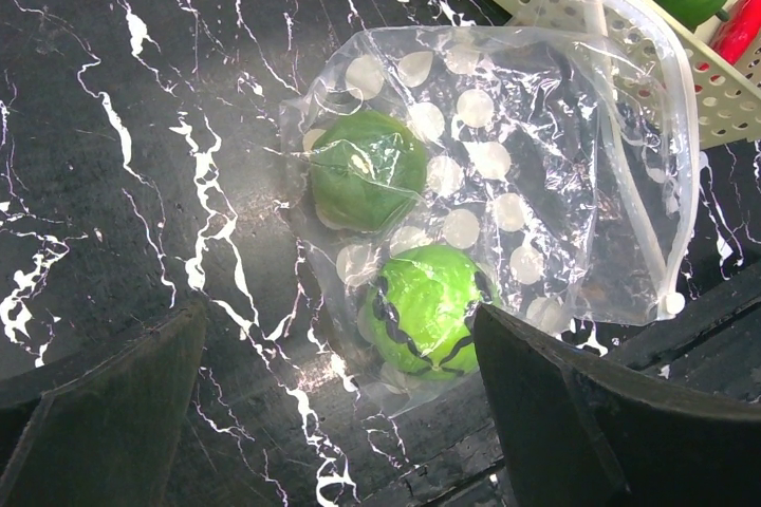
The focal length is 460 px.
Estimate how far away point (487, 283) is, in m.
0.26
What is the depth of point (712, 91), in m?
0.31
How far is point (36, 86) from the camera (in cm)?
28.0
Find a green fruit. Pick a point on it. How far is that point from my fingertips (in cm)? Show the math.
Where the fingertips would meet: at (337, 312), depth ≈ 14.9 cm
Green fruit: at (370, 157), depth ≈ 26.0 cm
Forward = object depth - fingertip depth = 26.0 - 14.9 = 11.1 cm
Right of the fingertips ≈ 1.7 cm
Down from the fingertips ≈ -7.4 cm
Total distance = √(forward² + right² + down²) = √(11.1² + 1.7² + (-7.4)²) = 13.4 cm
